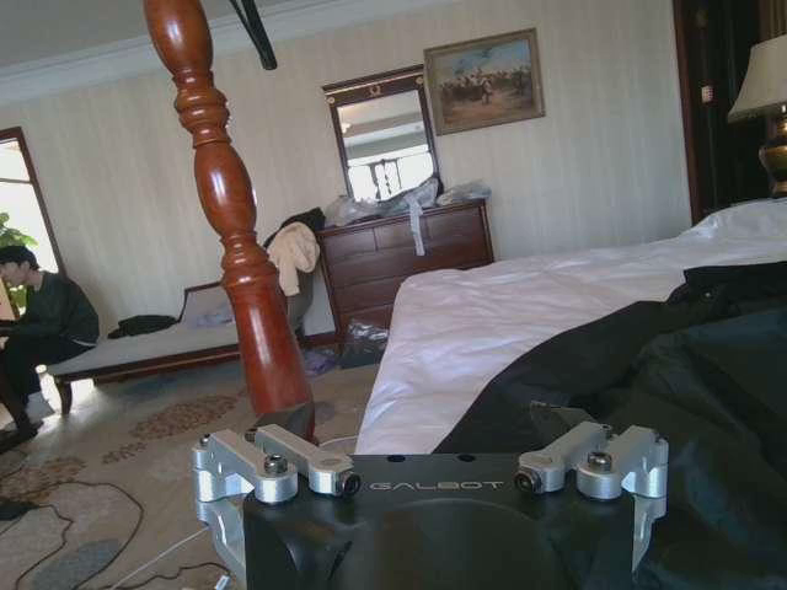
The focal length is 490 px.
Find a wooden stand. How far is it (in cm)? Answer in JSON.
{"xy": [178, 30], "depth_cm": 66.2}
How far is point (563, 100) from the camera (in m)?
3.565
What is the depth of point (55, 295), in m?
3.140
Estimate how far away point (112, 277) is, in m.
3.920
